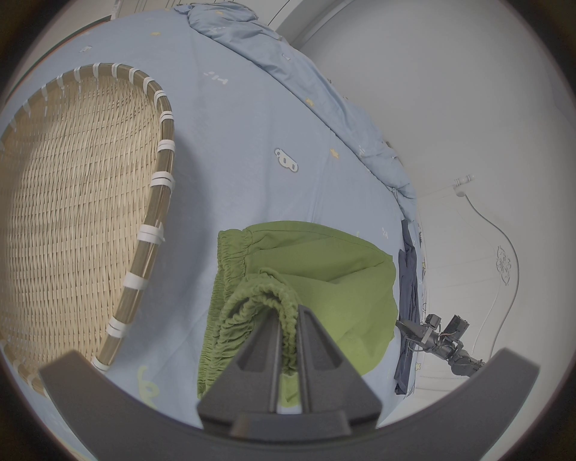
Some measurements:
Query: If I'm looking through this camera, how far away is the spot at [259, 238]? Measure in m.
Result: 0.175
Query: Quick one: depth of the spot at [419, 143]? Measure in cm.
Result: 107.9
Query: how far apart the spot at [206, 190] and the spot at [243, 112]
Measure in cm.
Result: 16.9
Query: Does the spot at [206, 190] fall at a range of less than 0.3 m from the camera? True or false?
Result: True.
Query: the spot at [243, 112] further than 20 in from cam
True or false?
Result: False.
